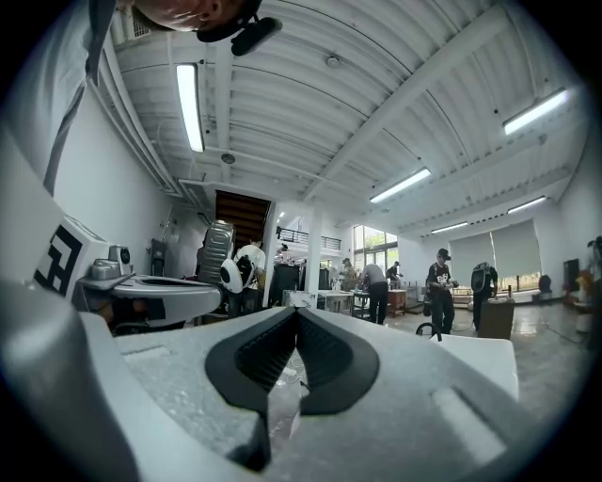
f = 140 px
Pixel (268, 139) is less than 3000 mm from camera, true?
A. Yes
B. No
A
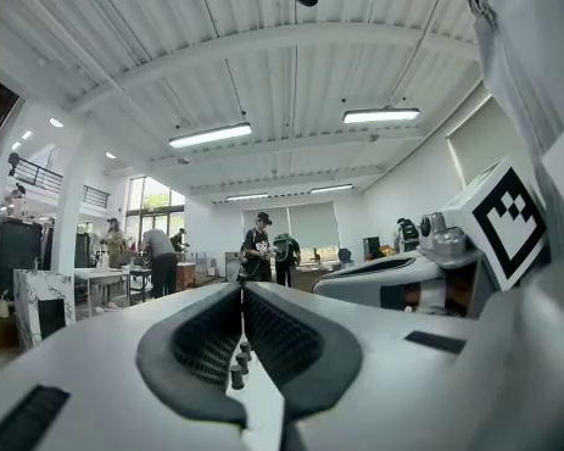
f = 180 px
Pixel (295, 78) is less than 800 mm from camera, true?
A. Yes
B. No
B
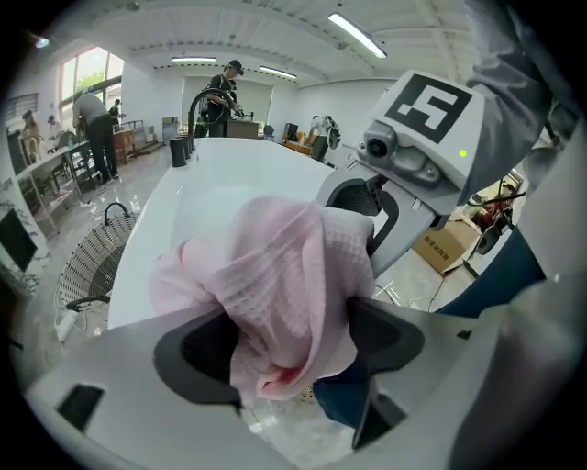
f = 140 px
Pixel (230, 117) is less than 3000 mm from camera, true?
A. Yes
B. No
A
